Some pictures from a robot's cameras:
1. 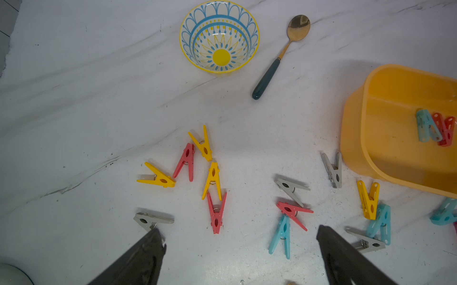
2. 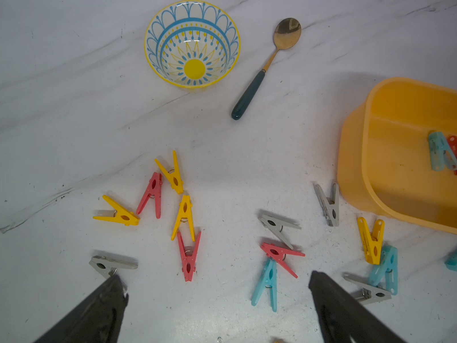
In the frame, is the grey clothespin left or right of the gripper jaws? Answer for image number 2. right
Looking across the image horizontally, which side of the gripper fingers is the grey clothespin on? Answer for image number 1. right
